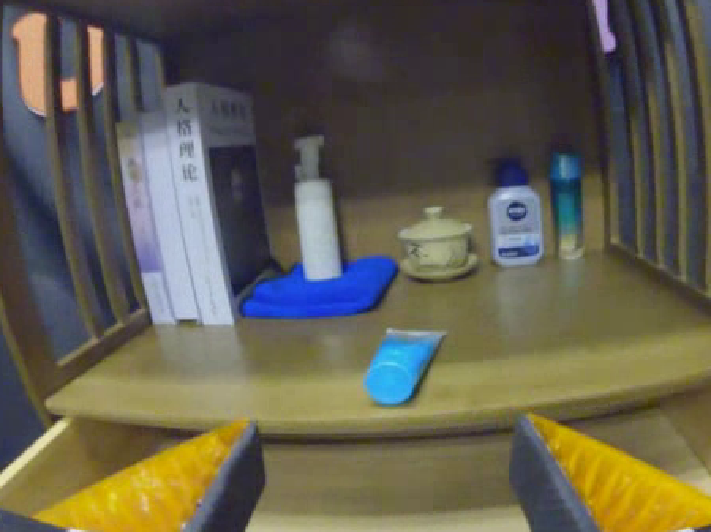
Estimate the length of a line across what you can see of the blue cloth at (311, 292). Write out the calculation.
Actual size ≈ 15.3 cm
Edge pixels: (244, 303), (392, 280)
Size in pixels = √((392 − 244)² + (303 − 280)²) = 150 px
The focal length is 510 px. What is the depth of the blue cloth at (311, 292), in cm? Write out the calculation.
Distance = focal length × actual size / size in pixels = 510 × 15.3 / 150 = 52.0 cm
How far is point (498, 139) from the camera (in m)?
0.591
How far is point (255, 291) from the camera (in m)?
0.499
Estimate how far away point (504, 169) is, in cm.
56.9
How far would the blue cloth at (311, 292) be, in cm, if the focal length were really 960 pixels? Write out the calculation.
Distance = focal length × actual size / size in pixels = 960 × 15.3 / 150 = 97.9 cm
